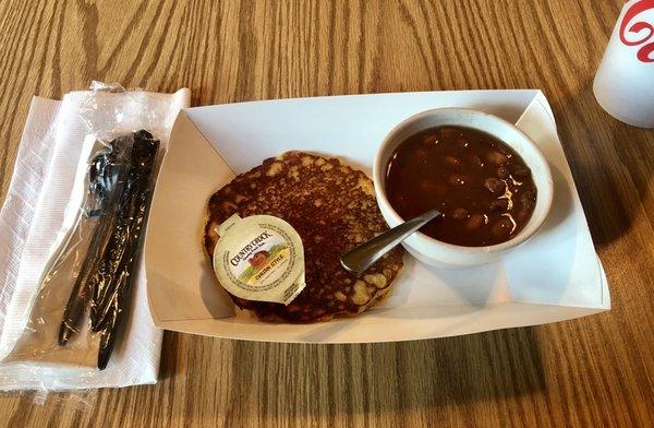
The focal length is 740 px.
[request] How wide should I open the fingers to get around the plastic butter cup near <259, 259>? Answer in cm.
[reply] 4.7
[request] Please estimate the real-world length of the white paper food tray near <420, 286>, taking its longest visible dimension. Answer in cm.
[reply] 23.8
[request] Give your best guess for how wide the white ceramic bowl is. Answer in cm.
[reply] 9.3
[request] will need to grip the fried cornbread pancake, how wide is it
Answer in cm.
[reply] 10.1
